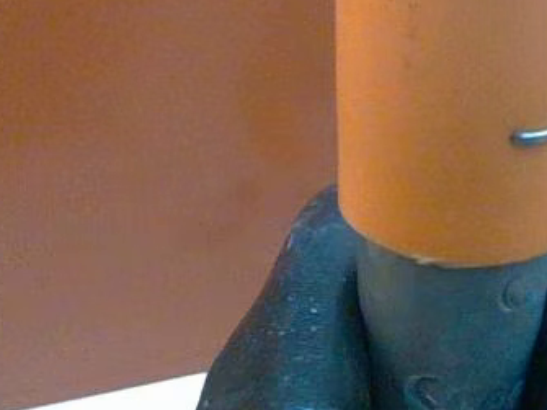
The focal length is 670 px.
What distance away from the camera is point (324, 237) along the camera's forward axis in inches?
2.91

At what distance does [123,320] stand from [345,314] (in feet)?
3.104

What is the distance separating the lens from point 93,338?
99.5 centimetres

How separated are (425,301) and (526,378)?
18 mm

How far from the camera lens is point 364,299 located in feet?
0.222

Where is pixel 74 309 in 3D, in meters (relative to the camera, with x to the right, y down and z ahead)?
(-0.264, 0.141, 0.959)

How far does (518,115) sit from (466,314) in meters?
0.020

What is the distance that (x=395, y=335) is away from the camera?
66 mm

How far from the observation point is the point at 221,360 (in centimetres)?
6.8

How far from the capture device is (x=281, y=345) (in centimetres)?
6.4

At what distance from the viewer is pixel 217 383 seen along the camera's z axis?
0.066m

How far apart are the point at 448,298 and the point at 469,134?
1.6 cm

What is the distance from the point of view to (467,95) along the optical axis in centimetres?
5.3

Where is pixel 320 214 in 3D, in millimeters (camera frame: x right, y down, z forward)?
(6, 1, 79)

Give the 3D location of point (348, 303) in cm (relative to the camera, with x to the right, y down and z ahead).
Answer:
(0.8, 1.0, 6.8)

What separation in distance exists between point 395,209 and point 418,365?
0.018 m

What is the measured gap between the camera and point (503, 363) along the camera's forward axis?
65 millimetres
